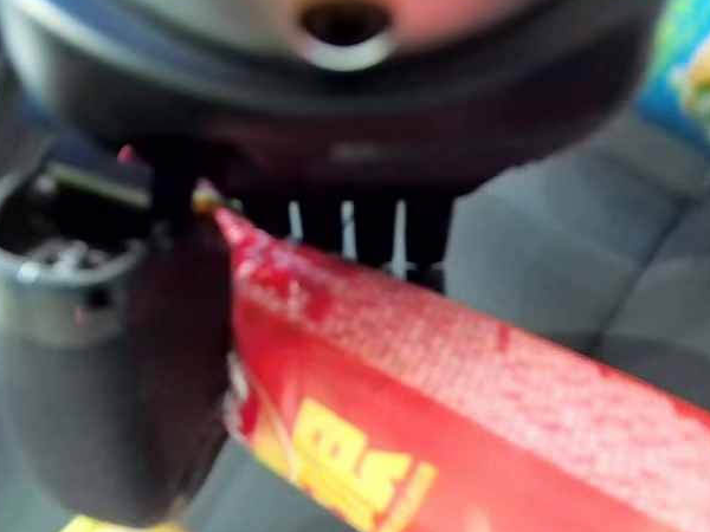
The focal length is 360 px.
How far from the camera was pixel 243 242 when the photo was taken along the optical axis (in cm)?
9.5

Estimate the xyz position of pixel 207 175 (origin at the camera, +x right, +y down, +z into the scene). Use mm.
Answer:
(-25, -15, 62)

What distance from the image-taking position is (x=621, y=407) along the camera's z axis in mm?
73

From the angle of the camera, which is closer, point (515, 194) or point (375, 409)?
point (375, 409)

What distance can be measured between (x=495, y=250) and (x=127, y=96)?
0.840ft

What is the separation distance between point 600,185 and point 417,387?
0.263 m

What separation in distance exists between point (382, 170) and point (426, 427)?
52 mm

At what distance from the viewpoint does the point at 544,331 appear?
0.245 metres

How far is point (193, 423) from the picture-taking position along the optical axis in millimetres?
71

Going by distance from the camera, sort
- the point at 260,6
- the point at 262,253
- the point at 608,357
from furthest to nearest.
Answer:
the point at 608,357
the point at 262,253
the point at 260,6

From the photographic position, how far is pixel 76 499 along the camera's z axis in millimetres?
64

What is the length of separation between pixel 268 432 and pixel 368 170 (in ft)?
0.202

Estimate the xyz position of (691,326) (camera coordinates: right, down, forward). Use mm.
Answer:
(170, 31, 175)

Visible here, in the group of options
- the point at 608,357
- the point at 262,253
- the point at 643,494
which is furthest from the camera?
the point at 608,357

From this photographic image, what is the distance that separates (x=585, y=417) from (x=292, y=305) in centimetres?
6.7

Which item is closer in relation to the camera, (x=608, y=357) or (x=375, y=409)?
(x=375, y=409)

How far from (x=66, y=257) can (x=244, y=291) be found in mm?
38

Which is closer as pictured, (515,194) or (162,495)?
(162,495)

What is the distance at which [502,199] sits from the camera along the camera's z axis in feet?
0.891

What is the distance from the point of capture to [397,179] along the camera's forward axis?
0.219ft

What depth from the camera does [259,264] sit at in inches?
3.59

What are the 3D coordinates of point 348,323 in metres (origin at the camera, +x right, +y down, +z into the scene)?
(-0.002, 0.013, 0.082)

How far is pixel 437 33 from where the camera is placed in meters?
0.043
